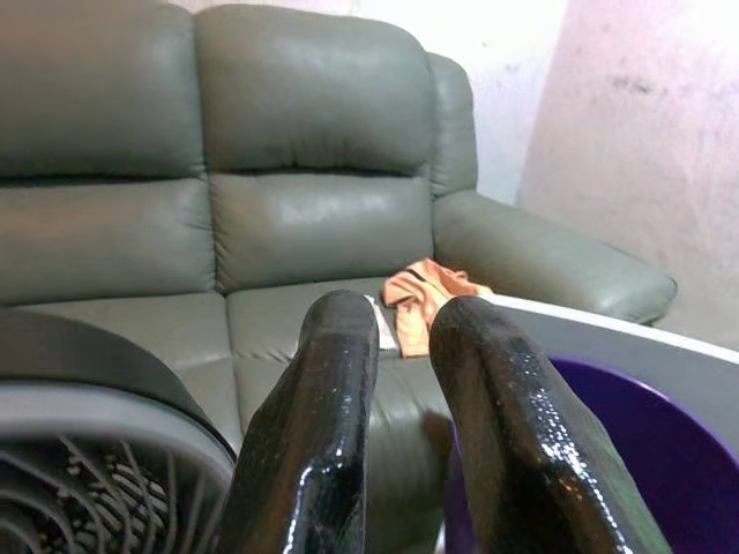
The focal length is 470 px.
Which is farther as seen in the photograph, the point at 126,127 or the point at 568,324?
the point at 126,127

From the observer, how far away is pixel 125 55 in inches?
34.89

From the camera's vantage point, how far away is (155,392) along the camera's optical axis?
22.6cm

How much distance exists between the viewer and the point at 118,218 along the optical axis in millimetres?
919

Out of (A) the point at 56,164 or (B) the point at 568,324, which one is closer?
(B) the point at 568,324

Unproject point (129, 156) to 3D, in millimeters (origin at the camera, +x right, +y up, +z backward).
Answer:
(-485, 236, -924)

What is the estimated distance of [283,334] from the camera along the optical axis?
2.838ft

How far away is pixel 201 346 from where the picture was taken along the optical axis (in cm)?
81.7

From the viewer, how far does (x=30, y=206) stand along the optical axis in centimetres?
88.2

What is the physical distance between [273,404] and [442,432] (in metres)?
0.70

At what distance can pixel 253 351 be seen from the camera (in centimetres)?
82.3

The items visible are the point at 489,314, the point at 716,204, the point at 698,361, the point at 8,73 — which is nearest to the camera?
the point at 489,314

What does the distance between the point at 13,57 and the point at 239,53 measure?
393mm

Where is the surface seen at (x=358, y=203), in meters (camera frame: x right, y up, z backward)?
(-0.037, 0.165, -1.083)

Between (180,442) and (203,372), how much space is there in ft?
1.86

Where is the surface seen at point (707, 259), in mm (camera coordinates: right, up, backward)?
(780, 38, -1093)

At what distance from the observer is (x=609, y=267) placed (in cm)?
91.3

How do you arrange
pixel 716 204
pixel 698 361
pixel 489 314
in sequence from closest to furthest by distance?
pixel 489 314, pixel 698 361, pixel 716 204

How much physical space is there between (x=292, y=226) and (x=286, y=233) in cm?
2.0

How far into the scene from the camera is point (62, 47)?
2.810 feet

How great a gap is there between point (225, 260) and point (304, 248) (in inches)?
6.61

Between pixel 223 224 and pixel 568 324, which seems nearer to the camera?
pixel 568 324

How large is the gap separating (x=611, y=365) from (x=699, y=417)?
11.5 cm
